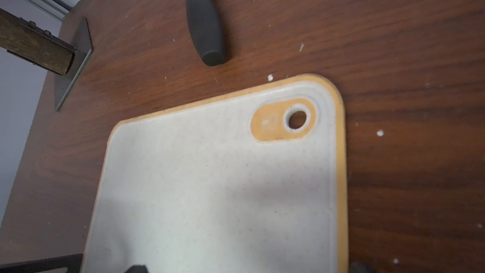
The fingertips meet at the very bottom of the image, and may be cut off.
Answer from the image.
Q1. sideways + vertical offset from gripper axis to the handle at (203, 21)
Measure in cm.
A1. Left: 3.3 centimetres; up: 10.4 centimetres

Q2. How far ahead of the fingertips is the handle at (203, 21), measured along the gripper's pointing direction? Measure in cm.
A2. ~15.0 centimetres

Q3. What lateral offset do the fingertips have to make up to be aligned with the cutting board at (222, 200)? Measure in cm.
A3. Left: 1.2 centimetres

Q4. If the hand keeps moving straight where it points, how far until the fingertips are level with the cutting board at (222, 200)? Measure in cm.
A4. ~5.1 centimetres

